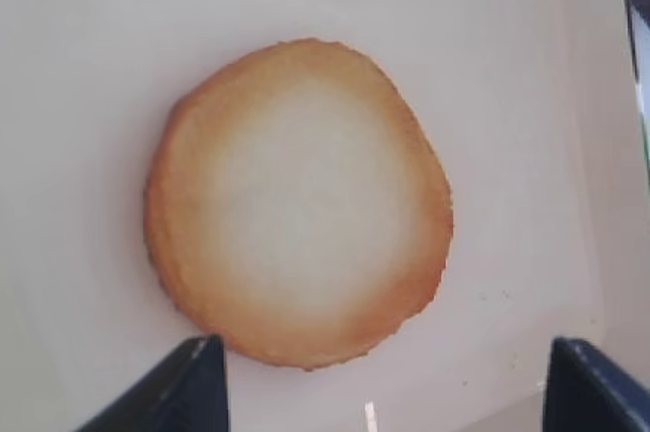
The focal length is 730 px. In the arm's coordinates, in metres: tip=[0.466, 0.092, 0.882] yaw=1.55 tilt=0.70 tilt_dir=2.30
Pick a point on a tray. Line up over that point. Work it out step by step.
Tray: pixel (72, 0)
Where the gripper would land: (213, 326)
Gap right in the picture ≈ -0.036 m
Gap up in the picture ≈ 0.083 m
Picture right, in the arm's axes = (cos(yaw), sin(yaw)) = (cos(1.55), sin(1.55)) = (0.021, 1.000)
Picture up, in the arm's axes = (-sin(yaw), cos(yaw)) = (-1.000, 0.021)
Move = gap right × picture right + gap up × picture up = -0.036 × (0.021, 1.000) + 0.083 × (-1.000, 0.021) = (-0.084, -0.034) m
Goal = tip + move = (0.466, 0.092) + (-0.084, -0.034) = (0.382, 0.058) m
Distance to move = √((-0.084)² + (-0.034)²) = 0.091 m
Lined up before the move (within 0.02 m)? 0.091 ≥ 0.02, so no
